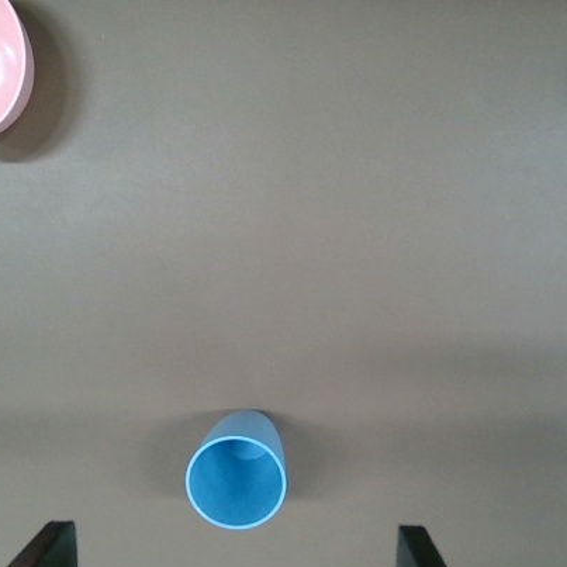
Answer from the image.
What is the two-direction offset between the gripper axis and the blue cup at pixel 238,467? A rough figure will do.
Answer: 1 in to the left, 4 in down
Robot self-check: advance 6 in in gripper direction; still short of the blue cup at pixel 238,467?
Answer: yes
